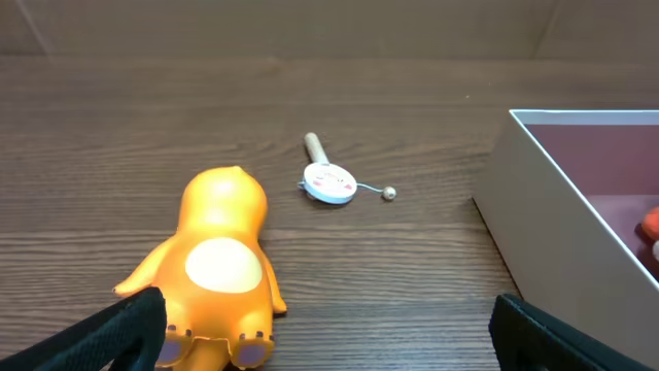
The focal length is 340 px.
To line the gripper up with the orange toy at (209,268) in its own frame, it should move 0.060 m left and 0.037 m down.
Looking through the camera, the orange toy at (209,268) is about 0.166 m away.
